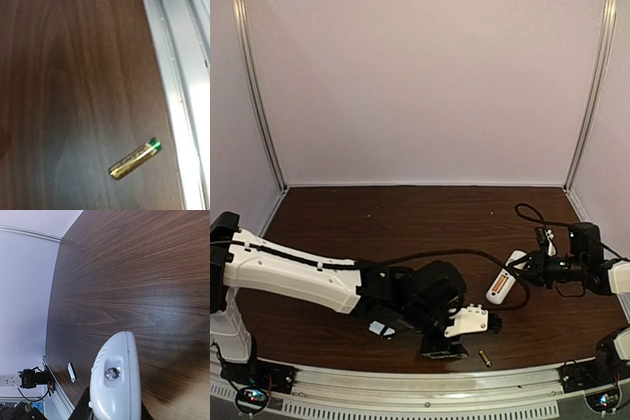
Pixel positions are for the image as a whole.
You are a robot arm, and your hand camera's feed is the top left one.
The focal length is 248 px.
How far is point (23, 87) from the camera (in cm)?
21.3
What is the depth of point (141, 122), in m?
0.195
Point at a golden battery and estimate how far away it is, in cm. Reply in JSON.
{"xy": [136, 159], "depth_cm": 18.8}
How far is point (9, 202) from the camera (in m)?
0.188
